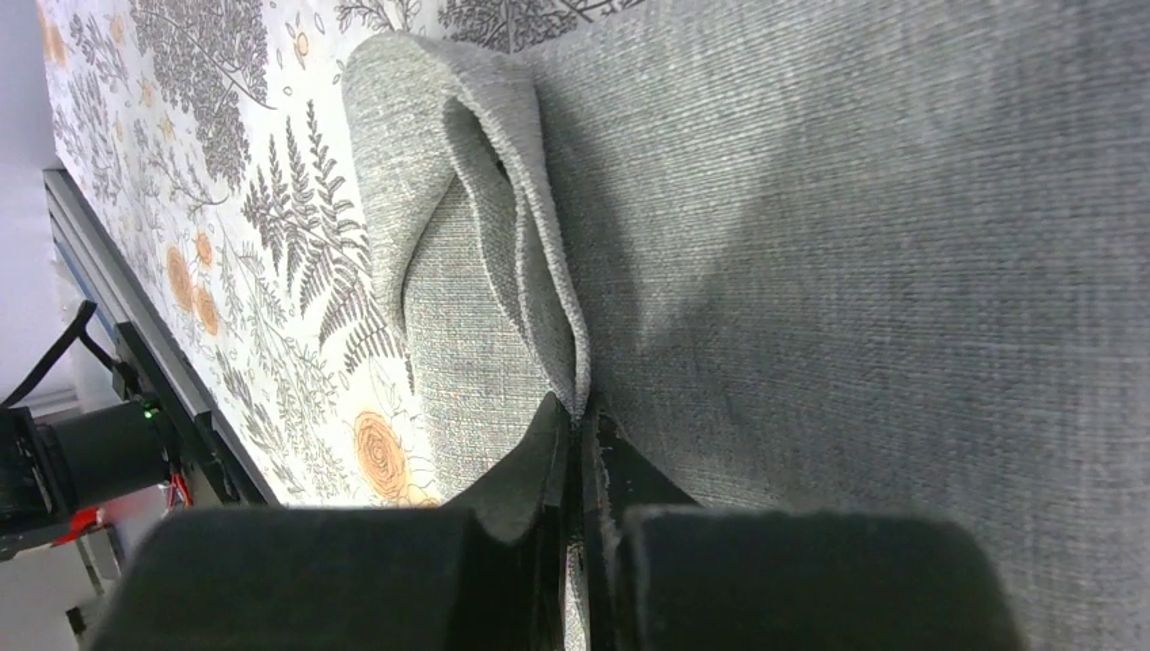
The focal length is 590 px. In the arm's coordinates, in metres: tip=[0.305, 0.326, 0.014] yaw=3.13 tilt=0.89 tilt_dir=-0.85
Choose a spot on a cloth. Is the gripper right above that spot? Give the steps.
Cloth: at (848, 170)
Where the gripper would land: (577, 404)
Offset right in the picture ≈ 0.061 m
Offset up in the picture ≈ 0.057 m
Picture right, in the arm's axes = (cos(yaw), sin(yaw)) = (cos(3.13), sin(3.13)) = (-1.000, 0.012)
Picture up, in the arm's axes = (-sin(yaw), cos(yaw)) = (-0.012, -1.000)
Move = offset right · picture right + offset up · picture up = 0.061 · (-1.000, 0.012) + 0.057 · (-0.012, -1.000) = (-0.062, -0.056) m
Goal = tip + move = (0.305, 0.326) + (-0.062, -0.056) = (0.243, 0.270) m
Length of the move = √((-0.062)² + (-0.056)²) = 0.084 m
Lined up (within 0.02 m)? 0.084 ≥ 0.02, so no
